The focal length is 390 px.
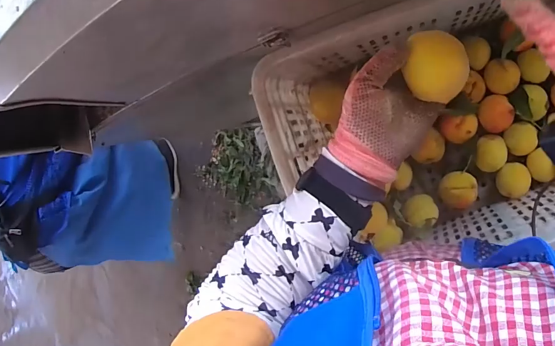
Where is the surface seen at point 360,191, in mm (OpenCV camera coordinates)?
(73, 16, 338)

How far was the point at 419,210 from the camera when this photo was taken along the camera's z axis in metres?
0.626

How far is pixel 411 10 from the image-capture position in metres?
0.408

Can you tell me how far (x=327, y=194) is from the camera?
34.3cm

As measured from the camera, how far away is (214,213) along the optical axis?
1.705 m

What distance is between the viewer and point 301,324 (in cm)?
24.8

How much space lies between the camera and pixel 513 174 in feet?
1.854

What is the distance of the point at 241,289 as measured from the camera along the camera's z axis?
0.342 m

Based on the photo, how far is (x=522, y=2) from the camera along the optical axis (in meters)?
0.206

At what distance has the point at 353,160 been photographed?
325mm
